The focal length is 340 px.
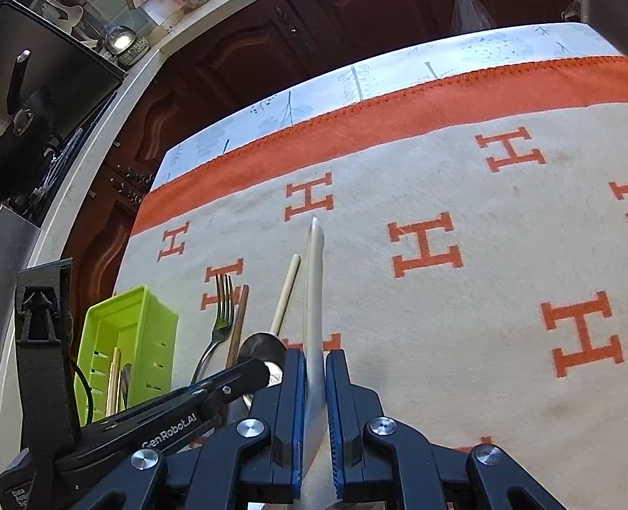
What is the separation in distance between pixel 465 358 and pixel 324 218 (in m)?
0.156

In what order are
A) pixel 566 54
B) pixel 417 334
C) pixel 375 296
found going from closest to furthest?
pixel 417 334 → pixel 375 296 → pixel 566 54

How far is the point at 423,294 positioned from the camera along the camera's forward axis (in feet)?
0.686

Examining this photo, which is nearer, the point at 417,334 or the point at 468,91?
the point at 417,334

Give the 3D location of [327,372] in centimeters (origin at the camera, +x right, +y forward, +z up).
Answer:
(0.5, 11.1, -3.9)

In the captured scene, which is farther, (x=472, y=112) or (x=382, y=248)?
(x=472, y=112)

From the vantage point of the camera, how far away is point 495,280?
190 millimetres

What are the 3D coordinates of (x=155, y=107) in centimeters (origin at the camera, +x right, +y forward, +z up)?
(-37.6, 70.7, 36.1)

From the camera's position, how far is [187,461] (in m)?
0.069

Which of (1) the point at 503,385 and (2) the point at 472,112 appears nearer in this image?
(1) the point at 503,385

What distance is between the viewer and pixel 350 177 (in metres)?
0.288

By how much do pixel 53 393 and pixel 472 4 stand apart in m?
0.949

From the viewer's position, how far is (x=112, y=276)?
0.529 meters

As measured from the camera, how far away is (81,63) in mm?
623

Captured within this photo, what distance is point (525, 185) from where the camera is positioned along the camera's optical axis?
0.208m

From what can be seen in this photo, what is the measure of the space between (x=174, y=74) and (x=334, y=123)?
2.274 feet

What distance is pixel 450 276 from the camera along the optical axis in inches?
8.11

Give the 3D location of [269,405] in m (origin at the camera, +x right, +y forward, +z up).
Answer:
(-0.013, 0.090, -0.042)

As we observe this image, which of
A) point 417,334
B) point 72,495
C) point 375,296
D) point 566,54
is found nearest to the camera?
point 72,495

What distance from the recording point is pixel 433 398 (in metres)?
0.175

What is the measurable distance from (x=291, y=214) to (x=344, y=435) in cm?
23.8

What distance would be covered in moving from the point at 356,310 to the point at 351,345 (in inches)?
0.96

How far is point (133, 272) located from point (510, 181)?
0.414m
